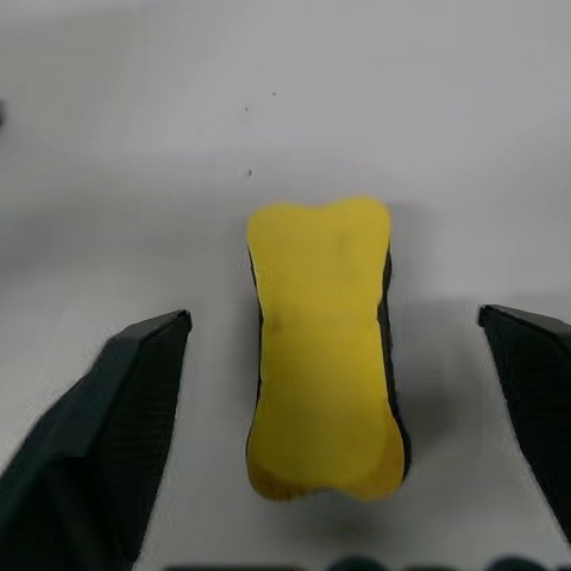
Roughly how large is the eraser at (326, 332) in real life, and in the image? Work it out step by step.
Physical size ≈ 6.5 cm
Endpoints: (325, 205), (328, 489)
Apparent size = √((328 − 325)² + (489 − 205)²) = 284 px
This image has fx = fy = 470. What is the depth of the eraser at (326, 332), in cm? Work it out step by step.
Depth = focal length × physical size ÷ apparent size = 470 × 6.5 ÷ 284 = 10.8 cm
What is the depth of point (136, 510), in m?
0.07
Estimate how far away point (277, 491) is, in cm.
9.1
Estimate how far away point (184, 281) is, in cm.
12.9
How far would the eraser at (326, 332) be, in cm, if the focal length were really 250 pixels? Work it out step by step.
Depth = focal length × physical size ÷ apparent size = 250 × 6.5 ÷ 284 = 5.7 cm
